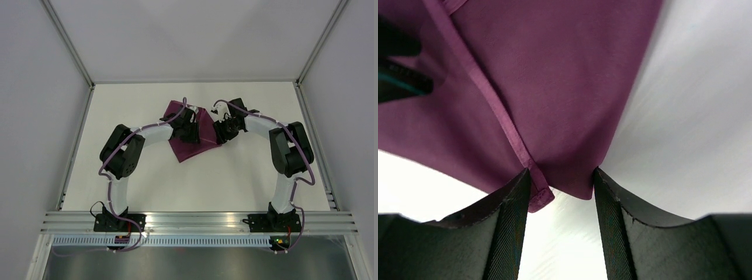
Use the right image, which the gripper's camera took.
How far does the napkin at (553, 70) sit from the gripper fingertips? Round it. About 0.06 meters
